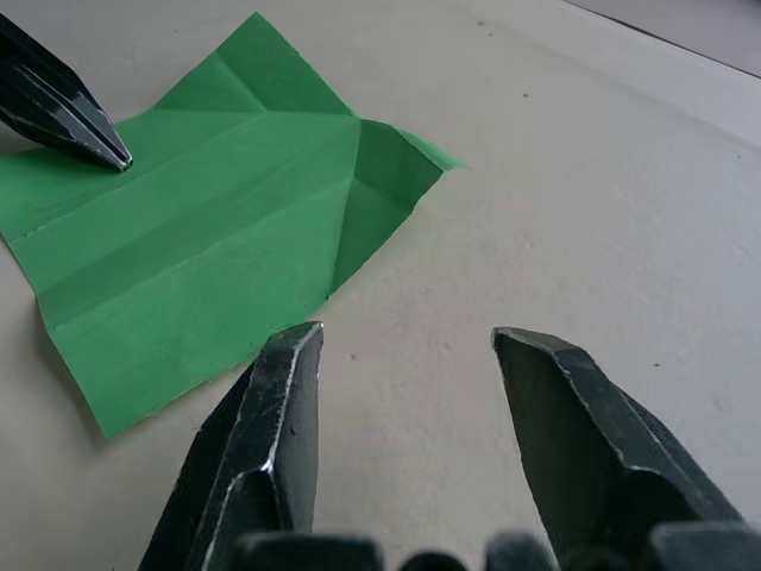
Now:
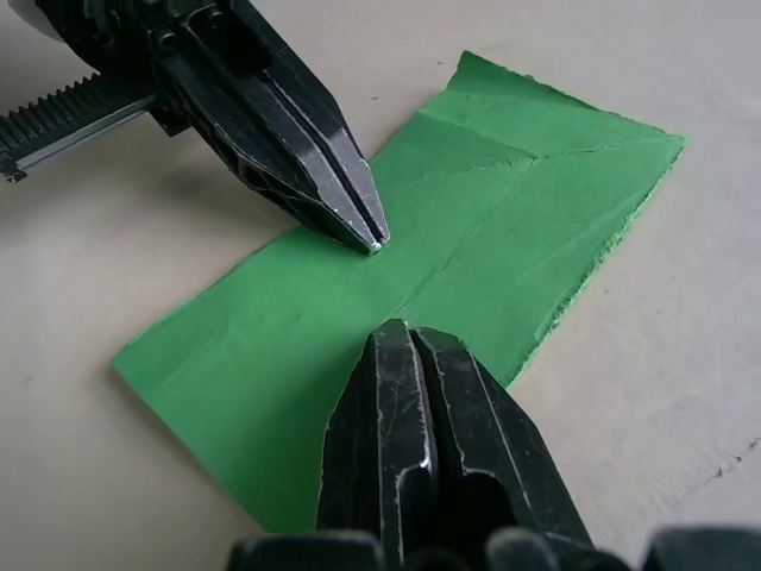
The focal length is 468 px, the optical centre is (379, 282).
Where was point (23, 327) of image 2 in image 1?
out of view
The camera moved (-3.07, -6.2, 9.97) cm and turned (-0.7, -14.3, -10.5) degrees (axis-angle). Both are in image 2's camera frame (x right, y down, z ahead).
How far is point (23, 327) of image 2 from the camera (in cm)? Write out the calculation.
Same point in image 1: out of view, so can't triangulate
Estimated depth: about 12.1 cm
